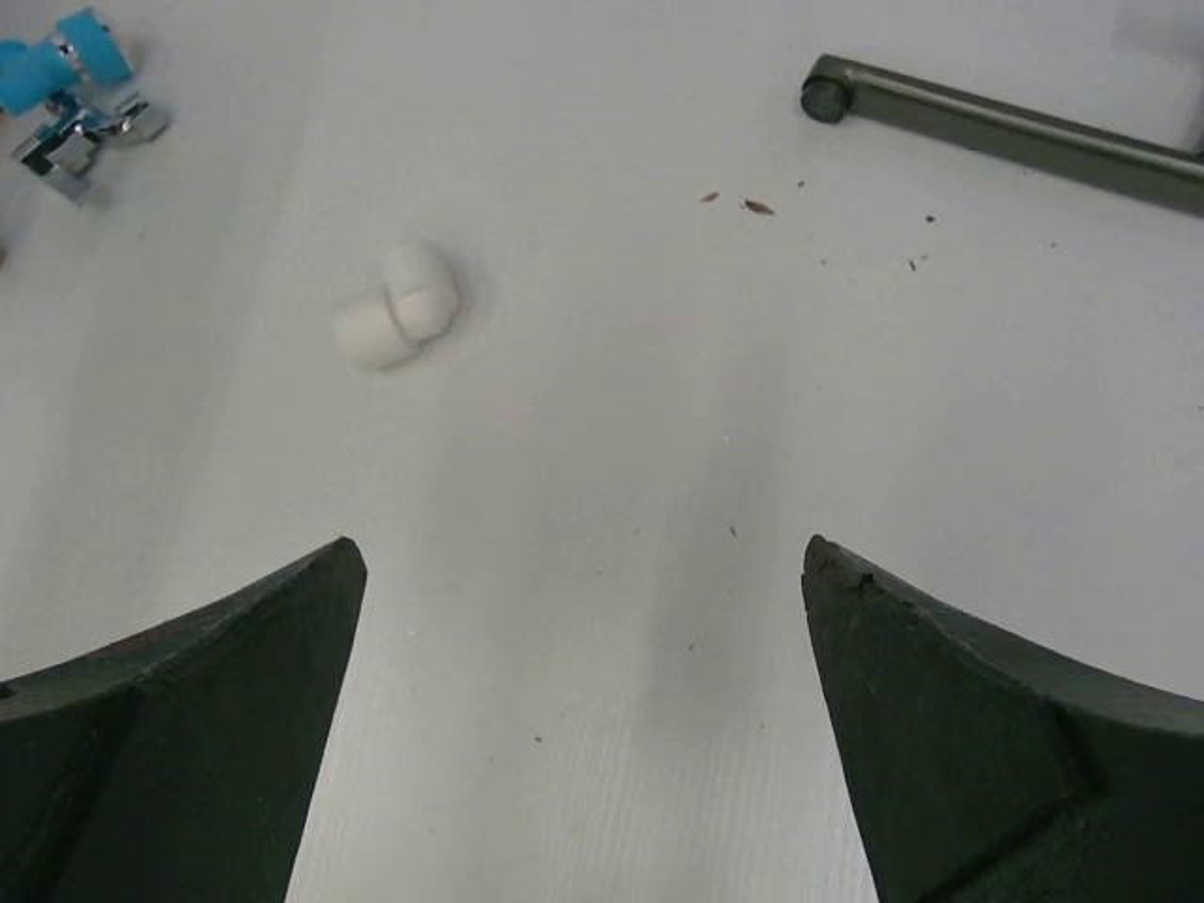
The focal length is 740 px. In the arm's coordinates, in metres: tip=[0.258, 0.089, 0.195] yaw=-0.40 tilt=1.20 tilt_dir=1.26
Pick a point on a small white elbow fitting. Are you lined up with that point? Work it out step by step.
Small white elbow fitting: pixel (399, 305)
Going straight down, the gripper lands at: (674, 635)
Offset right in the image: about -0.123 m
Offset up in the image: about 0.151 m
Image right, in the arm's axes = (cos(yaw), sin(yaw)) = (cos(-0.40), sin(-0.40)) = (0.921, -0.389)
Image up, in the arm's axes = (-sin(yaw), cos(yaw)) = (0.389, 0.921)
Move = offset right * image right + offset up * image up = -0.123 * (0.921, -0.389) + 0.151 * (0.389, 0.921) = (-0.055, 0.187) m
Goal = tip + move = (0.258, 0.089) + (-0.055, 0.187) = (0.203, 0.276) m
Length of the move = sqrt((-0.055)^2 + 0.187^2) = 0.195 m
Lined up (within 0.02 m)? 0.195 >= 0.02, so no
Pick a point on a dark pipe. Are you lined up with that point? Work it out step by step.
Dark pipe: pixel (1016, 128)
Going straight down, the gripper lands at: (674, 635)
Offset right in the image: about 0.162 m
Offset up in the image: about 0.214 m
Image right, in the arm's axes = (cos(yaw), sin(yaw)) = (cos(-0.40), sin(-0.40)) = (0.921, -0.389)
Image up, in the arm's axes = (-sin(yaw), cos(yaw)) = (0.389, 0.921)
Move = offset right * image right + offset up * image up = 0.162 * (0.921, -0.389) + 0.214 * (0.389, 0.921) = (0.232, 0.134) m
Goal = tip + move = (0.258, 0.089) + (0.232, 0.134) = (0.490, 0.223) m
Length of the move = sqrt(0.232^2 + 0.134^2) = 0.268 m
Lined up (within 0.02 m)? 0.268 >= 0.02, so no
